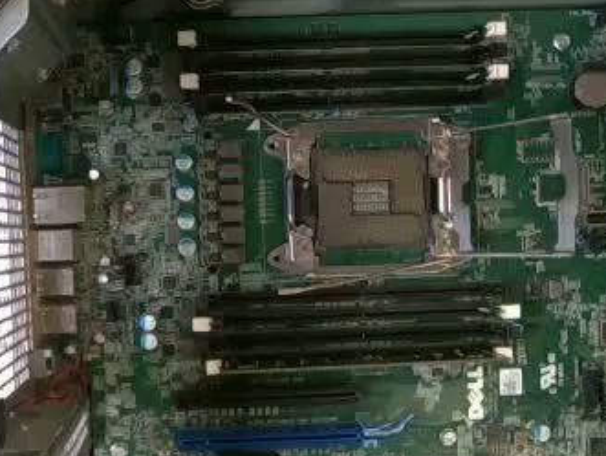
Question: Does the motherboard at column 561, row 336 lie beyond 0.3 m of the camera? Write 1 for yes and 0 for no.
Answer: 1

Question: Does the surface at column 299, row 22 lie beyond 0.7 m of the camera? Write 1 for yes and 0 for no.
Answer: 0

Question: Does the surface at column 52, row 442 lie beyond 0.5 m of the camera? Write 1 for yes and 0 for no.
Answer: 0

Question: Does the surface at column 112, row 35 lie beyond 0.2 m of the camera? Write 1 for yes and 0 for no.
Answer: 1

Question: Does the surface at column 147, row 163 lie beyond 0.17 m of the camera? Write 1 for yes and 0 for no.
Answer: 1

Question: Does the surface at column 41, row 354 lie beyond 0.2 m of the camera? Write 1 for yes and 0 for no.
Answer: 1

